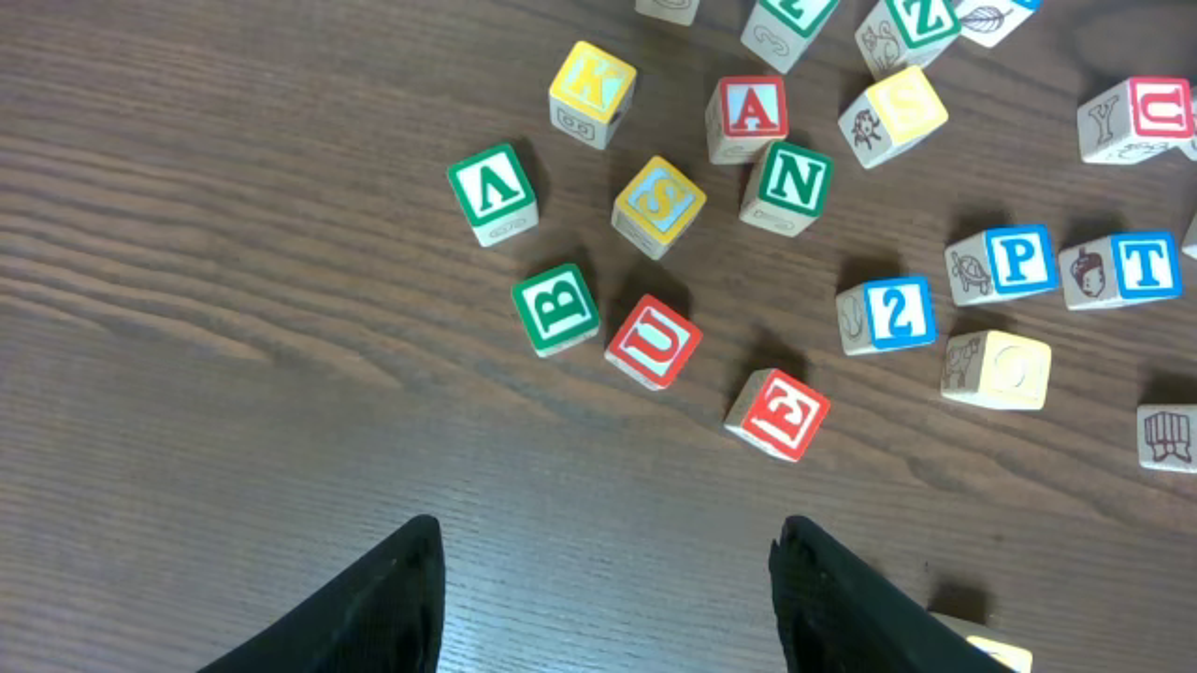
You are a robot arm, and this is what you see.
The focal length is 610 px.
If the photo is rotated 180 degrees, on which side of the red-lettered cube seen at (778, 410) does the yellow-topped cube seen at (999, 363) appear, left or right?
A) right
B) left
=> B
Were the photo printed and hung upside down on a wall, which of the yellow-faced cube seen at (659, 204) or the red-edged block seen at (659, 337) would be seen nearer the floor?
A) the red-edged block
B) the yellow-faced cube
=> B
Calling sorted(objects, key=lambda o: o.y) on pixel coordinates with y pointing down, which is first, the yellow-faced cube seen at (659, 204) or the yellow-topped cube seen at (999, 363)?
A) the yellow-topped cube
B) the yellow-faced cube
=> B
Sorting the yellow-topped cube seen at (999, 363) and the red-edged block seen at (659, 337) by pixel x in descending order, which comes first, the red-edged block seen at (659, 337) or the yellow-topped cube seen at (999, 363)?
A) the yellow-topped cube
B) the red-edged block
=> A
